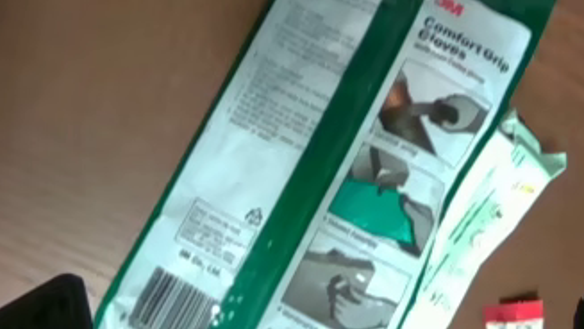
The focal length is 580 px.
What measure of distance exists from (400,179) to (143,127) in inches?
5.26

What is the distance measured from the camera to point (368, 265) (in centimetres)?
28.2

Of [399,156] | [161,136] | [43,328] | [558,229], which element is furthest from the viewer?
[558,229]

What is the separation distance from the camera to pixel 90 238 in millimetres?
302

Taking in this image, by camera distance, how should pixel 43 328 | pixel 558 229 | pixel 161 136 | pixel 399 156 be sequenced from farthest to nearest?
pixel 558 229
pixel 161 136
pixel 399 156
pixel 43 328

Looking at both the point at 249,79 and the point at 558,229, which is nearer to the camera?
the point at 249,79

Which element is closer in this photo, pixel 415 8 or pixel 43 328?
pixel 43 328

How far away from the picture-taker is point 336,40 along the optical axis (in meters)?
0.295

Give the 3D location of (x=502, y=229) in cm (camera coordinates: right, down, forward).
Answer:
(11.0, 3.4, 29.9)

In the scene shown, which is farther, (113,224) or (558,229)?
(558,229)

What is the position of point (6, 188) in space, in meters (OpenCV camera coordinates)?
(-0.141, 0.011, 0.298)

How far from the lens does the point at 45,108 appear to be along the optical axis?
298mm

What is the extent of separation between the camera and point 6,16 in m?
0.295

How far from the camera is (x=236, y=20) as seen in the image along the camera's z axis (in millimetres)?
307

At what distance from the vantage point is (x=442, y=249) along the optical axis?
0.295 meters

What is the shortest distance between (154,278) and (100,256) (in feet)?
0.102

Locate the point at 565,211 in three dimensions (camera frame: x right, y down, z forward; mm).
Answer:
(158, 27, 330)

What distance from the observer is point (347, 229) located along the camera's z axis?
0.283 m

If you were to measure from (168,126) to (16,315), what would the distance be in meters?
0.225

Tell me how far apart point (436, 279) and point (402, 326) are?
29mm

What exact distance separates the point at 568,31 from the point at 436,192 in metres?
0.139

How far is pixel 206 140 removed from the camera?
0.977 ft

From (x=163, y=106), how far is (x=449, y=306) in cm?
17.9
